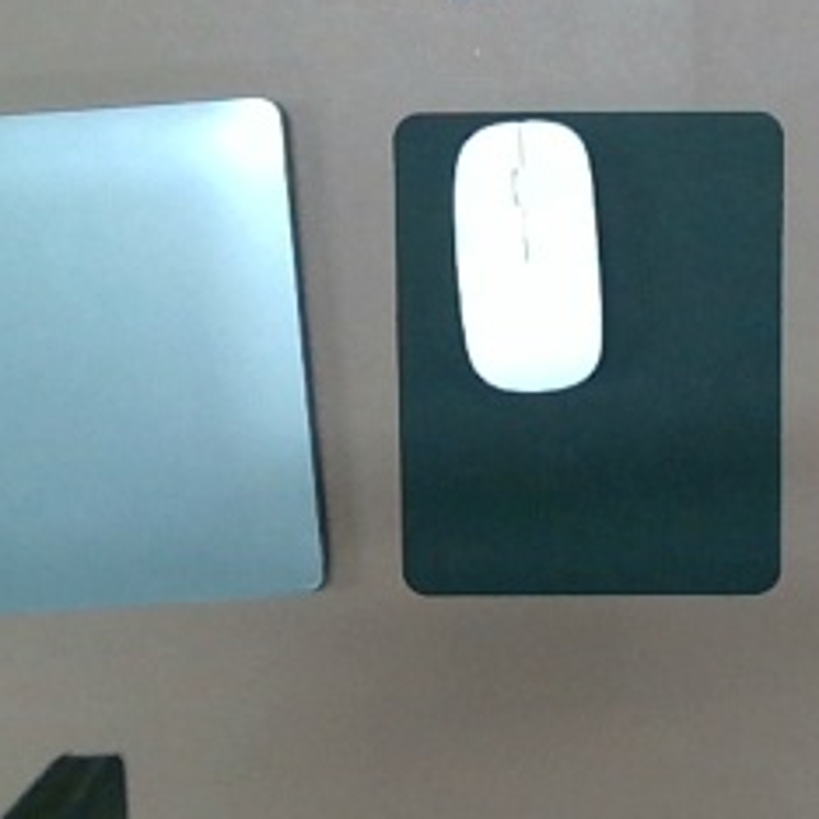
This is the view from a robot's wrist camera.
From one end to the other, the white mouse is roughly 0.110 m.
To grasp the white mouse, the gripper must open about 0.058 m.
